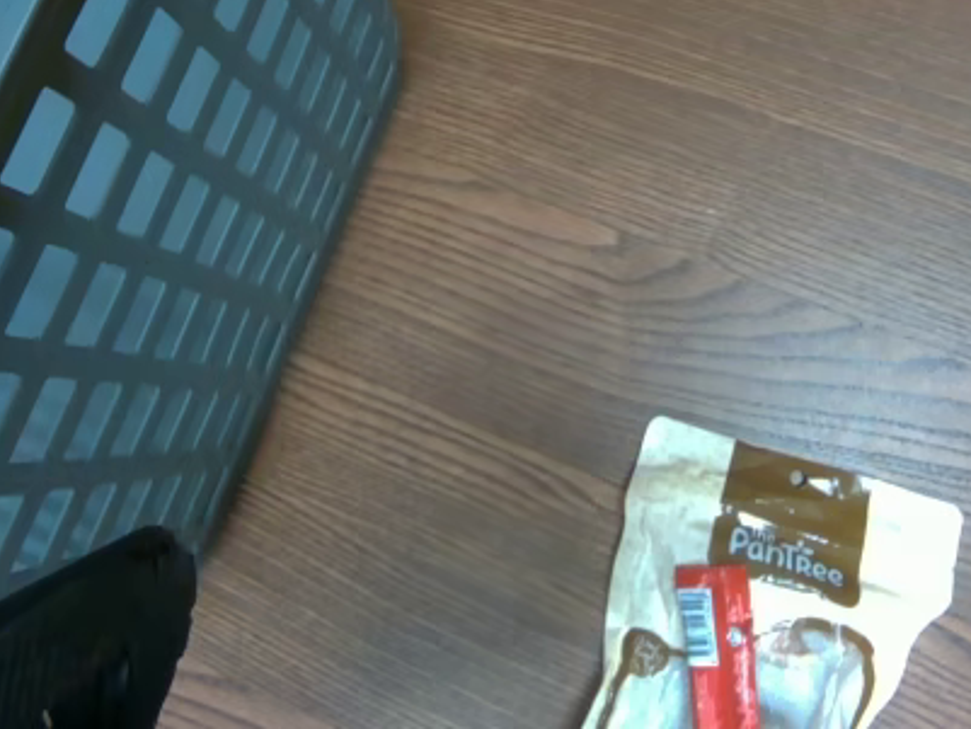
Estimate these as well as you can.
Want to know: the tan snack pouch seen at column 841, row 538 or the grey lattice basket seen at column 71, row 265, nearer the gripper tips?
grey lattice basket

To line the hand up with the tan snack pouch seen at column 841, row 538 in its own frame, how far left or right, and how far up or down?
11.6 cm to the right, then 19.3 cm down

